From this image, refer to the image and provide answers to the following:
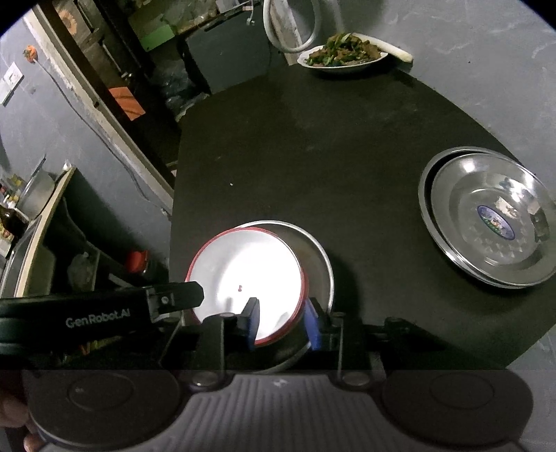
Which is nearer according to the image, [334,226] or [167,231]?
[334,226]

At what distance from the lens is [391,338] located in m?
0.073

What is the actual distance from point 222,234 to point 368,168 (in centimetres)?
19.8

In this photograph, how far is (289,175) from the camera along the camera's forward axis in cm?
32.3

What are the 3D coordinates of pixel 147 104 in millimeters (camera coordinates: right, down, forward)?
(-888, -894, 1386)

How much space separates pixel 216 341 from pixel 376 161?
0.288 meters

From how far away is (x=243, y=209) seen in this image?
0.314 meters

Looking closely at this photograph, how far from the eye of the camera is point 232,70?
1.034 metres

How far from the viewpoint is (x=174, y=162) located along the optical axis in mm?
1812

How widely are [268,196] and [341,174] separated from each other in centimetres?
9.3

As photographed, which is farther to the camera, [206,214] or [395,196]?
[206,214]

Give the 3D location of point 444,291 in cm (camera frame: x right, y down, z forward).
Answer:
(14.3, 4.7, 19.0)

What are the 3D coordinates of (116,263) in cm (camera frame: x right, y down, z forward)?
(-87.5, 13.5, 116.9)

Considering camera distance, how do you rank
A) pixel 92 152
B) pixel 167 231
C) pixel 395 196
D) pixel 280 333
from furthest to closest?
pixel 167 231 → pixel 92 152 → pixel 395 196 → pixel 280 333

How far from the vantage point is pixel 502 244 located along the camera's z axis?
0.178 m

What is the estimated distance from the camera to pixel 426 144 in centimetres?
28.5

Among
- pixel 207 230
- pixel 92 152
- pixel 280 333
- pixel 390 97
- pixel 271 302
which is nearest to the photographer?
pixel 280 333

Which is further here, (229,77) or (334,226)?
(229,77)

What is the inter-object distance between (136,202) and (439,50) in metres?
1.233

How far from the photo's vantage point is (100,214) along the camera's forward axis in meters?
1.023

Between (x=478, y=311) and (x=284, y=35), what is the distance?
92.5 centimetres

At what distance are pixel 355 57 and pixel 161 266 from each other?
1337mm

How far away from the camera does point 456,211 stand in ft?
0.689
